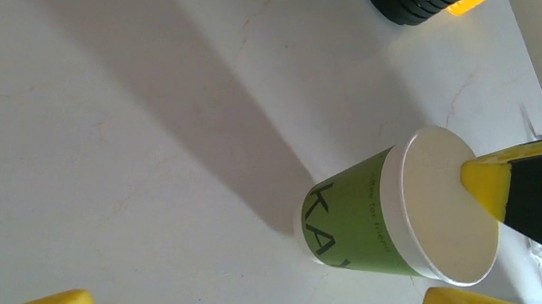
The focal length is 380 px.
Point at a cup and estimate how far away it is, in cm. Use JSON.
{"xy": [398, 213], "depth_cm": 19.1}
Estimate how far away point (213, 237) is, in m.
0.262
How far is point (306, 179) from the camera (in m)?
0.316
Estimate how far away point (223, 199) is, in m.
0.273
